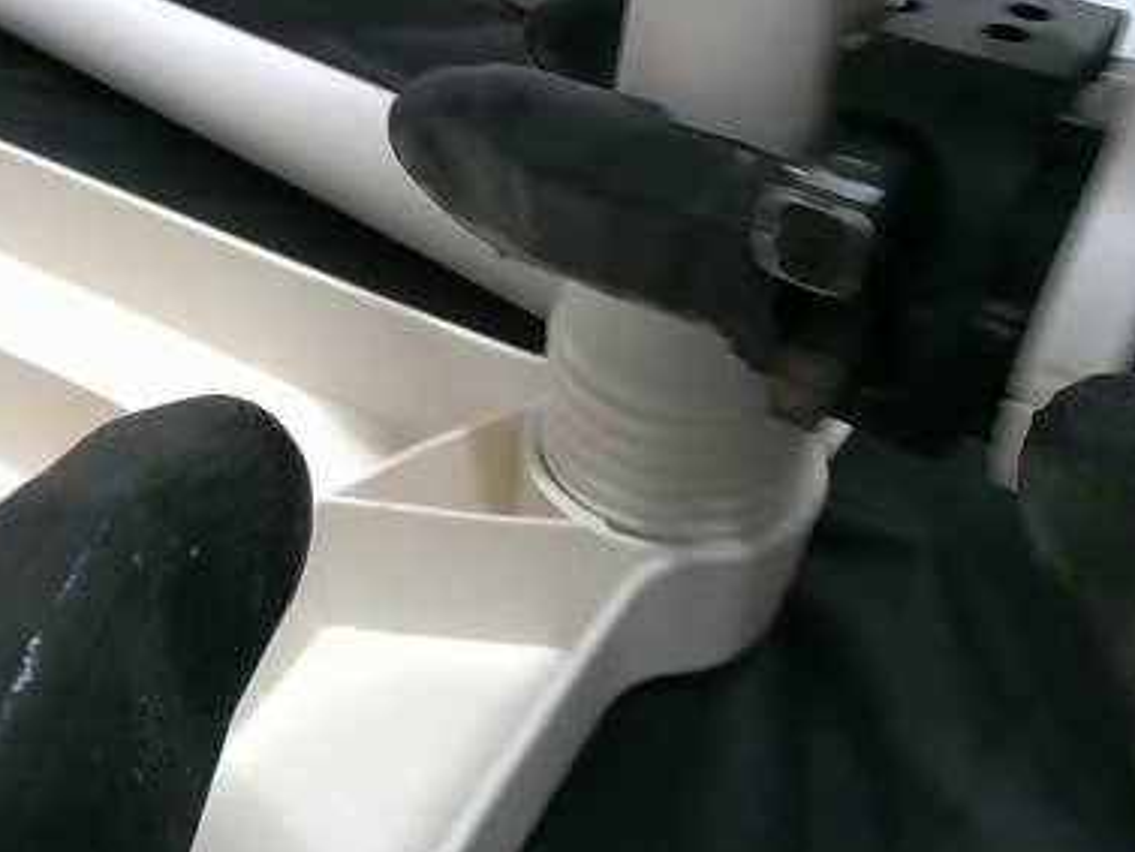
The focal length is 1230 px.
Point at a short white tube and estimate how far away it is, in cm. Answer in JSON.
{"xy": [302, 118], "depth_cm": 28.9}
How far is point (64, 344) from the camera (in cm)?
24.1
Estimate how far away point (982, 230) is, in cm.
14.7
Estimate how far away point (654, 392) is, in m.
0.189
